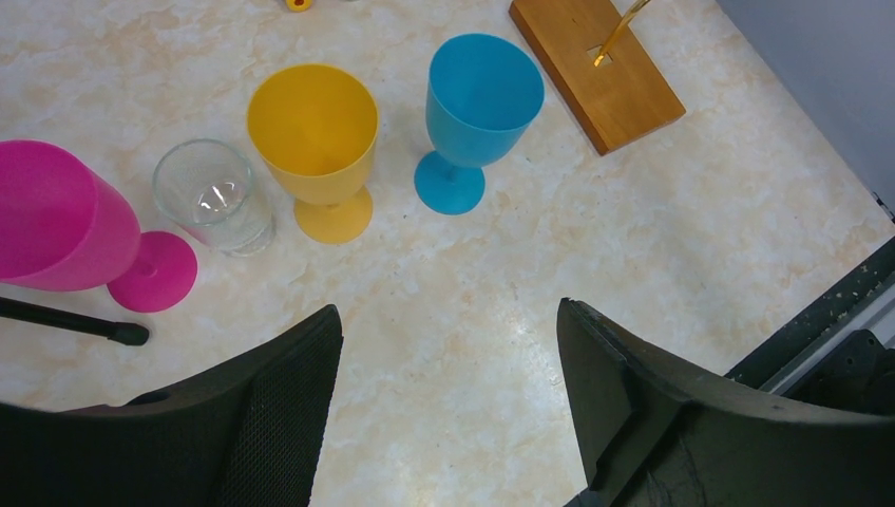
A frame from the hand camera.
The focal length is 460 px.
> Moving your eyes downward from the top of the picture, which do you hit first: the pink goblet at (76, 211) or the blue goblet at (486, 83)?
the blue goblet
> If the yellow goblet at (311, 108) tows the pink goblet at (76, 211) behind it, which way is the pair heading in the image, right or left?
right
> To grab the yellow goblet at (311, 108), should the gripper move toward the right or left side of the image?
left
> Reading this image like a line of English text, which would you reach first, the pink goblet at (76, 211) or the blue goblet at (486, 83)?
the pink goblet
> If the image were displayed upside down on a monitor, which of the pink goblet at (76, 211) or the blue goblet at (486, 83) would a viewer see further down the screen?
the blue goblet
